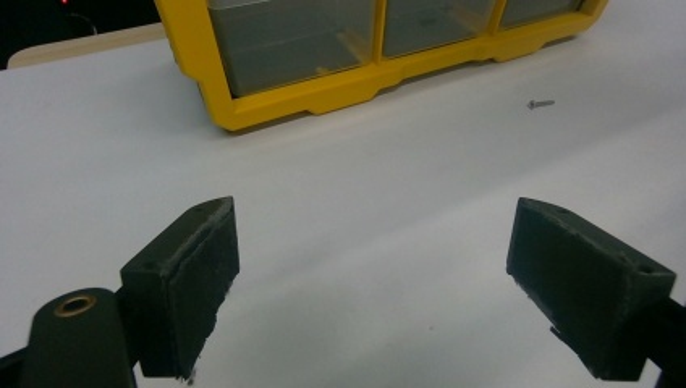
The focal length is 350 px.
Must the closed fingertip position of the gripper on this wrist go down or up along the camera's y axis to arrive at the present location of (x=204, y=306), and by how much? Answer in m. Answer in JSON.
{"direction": "down", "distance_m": 0.018}

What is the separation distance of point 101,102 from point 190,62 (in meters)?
0.141

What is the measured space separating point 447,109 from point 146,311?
0.282 meters

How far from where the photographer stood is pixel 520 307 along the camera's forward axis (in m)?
0.188

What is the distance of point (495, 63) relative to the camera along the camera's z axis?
1.140ft

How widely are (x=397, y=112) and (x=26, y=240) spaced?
10.61 inches

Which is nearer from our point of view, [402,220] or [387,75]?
[402,220]

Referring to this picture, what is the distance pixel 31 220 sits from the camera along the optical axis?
22.0 cm

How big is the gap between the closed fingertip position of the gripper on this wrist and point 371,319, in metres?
0.091

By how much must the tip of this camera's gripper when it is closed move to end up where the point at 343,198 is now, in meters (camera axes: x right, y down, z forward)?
(-0.009, -0.005, 0.123)

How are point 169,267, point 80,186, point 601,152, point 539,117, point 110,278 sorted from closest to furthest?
point 169,267 < point 110,278 < point 80,186 < point 601,152 < point 539,117

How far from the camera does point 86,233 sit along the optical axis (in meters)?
0.215

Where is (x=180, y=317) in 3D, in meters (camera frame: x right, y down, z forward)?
(-0.032, 0.024, 0.069)

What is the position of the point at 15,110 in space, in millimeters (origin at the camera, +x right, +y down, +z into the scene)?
(-272, -70, 290)

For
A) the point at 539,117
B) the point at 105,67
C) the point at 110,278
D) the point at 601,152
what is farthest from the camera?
the point at 105,67

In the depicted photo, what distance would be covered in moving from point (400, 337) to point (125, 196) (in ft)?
0.647

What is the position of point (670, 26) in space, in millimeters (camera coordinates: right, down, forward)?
(383, -196, 410)

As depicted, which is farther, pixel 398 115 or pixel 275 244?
pixel 398 115

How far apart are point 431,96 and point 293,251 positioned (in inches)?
7.51

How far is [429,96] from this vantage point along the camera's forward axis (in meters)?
0.311

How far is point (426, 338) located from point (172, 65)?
0.327 meters

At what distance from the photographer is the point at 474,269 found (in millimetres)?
203

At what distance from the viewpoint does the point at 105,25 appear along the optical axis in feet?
3.435

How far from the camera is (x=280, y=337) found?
0.177 m

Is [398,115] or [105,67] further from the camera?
[105,67]

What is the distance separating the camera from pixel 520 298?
192 mm

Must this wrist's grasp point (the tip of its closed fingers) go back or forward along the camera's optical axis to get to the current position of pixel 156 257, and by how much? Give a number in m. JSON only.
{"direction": "back", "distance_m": 0.044}
